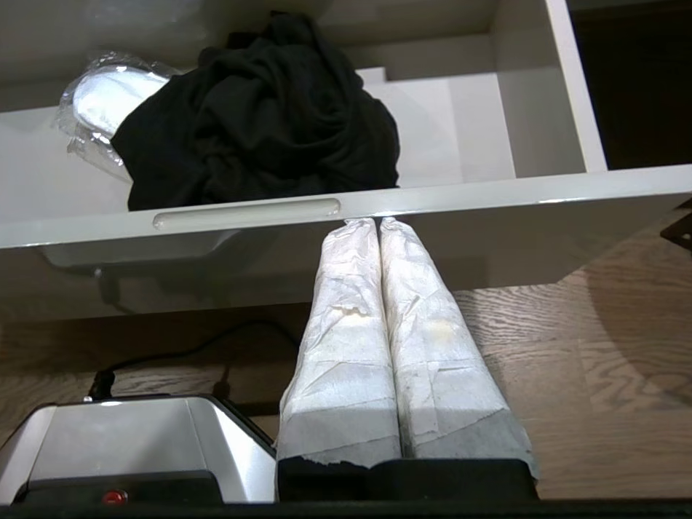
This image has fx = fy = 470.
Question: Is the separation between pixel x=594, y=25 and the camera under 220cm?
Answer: yes

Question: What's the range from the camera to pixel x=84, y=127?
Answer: 54.7cm

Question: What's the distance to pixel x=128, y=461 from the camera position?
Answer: 59.7cm

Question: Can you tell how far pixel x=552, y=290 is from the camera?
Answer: 88.1cm

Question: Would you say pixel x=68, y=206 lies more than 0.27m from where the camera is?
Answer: yes

